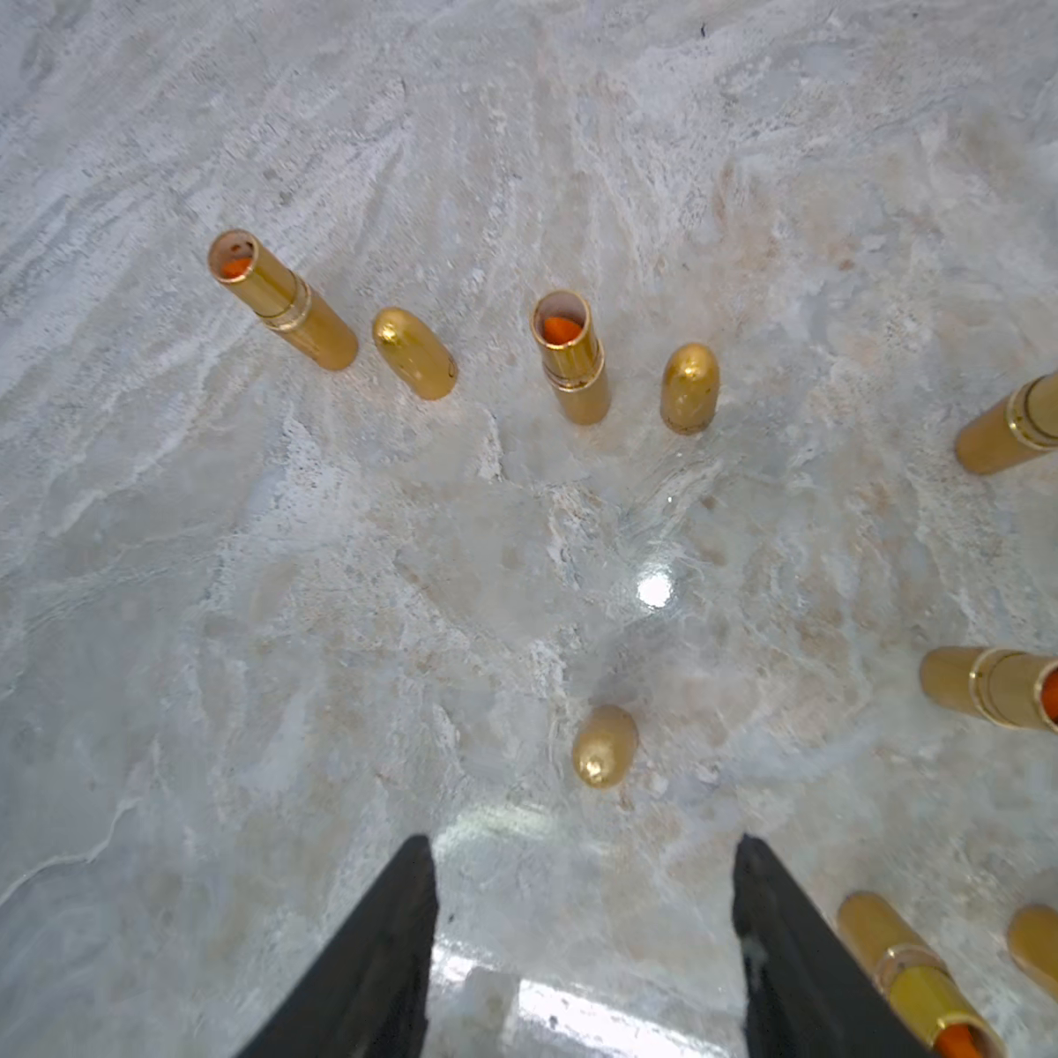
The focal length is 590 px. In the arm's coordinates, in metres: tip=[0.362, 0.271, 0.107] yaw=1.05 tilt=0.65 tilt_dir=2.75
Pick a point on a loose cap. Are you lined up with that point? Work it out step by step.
Loose cap: at (606, 745)
Spot straight below the gripper: (622, 777)
Gap right in the image ≈ -0.004 m
Gap up in the image ≈ 0.008 m
Image right, in the arm's axes = (cos(yaw), sin(yaw)) = (cos(1.05), sin(1.05)) = (0.498, 0.867)
Image up, in the arm's axes = (-sin(yaw), cos(yaw)) = (-0.867, 0.498)
Move = gap right * image right + gap up * image up = -0.004 * (0.498, 0.867) + 0.008 * (-0.867, 0.498) = (-0.009, 0.001) m
New position = tip + move = (0.362, 0.271) + (-0.009, 0.001) = (0.353, 0.272) m
Length of the move = sqrt((-0.009)^2 + 0.001^2) = 0.009 m
Lined up (within 0.02 m)? 0.009 < 0.02, so yes
